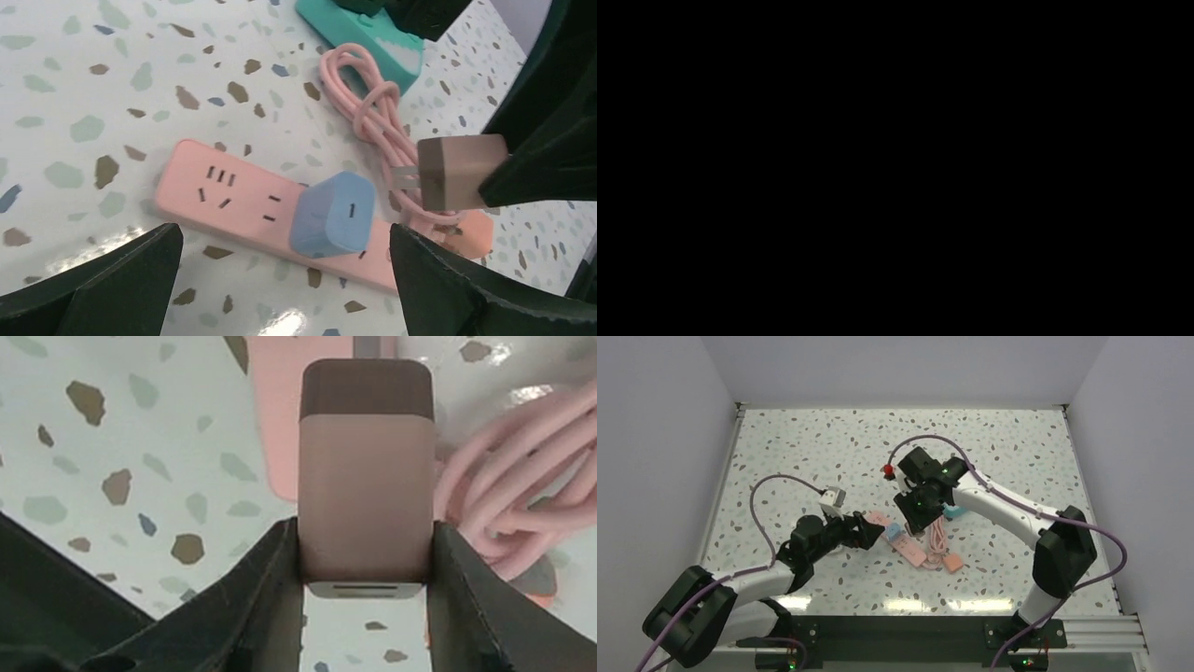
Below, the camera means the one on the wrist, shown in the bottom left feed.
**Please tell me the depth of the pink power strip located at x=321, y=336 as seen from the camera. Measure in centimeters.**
21.3 cm.

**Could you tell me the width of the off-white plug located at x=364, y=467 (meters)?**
0.026 m.

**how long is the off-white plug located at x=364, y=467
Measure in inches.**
1.8 in.

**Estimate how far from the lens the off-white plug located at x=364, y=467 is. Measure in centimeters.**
13.1 cm.

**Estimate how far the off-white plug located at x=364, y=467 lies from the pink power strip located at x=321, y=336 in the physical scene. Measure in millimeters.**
92 mm.

